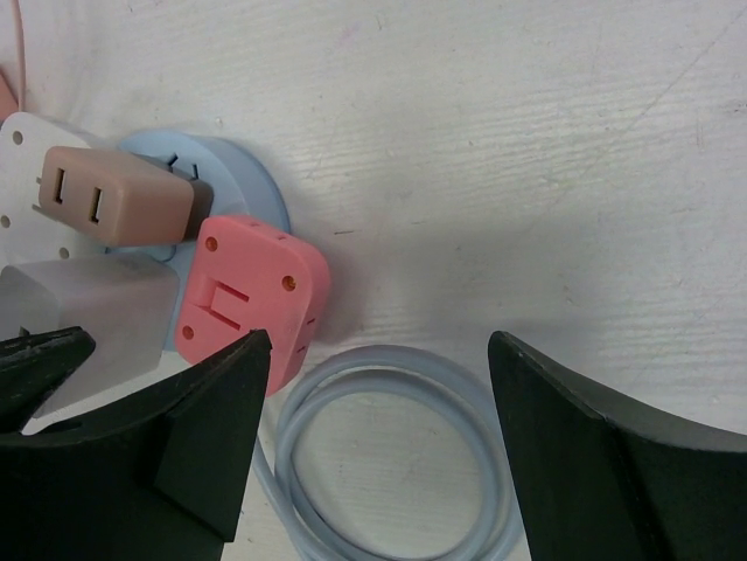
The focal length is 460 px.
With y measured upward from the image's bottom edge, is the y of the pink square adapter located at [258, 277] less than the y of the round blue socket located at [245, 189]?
yes
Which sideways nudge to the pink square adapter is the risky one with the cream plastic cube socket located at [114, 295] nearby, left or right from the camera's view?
left
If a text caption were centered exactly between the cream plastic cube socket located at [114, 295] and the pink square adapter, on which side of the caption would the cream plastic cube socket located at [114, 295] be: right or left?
left
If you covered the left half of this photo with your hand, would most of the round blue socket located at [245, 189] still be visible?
no
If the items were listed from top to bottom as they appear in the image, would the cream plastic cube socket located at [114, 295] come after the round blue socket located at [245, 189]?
yes
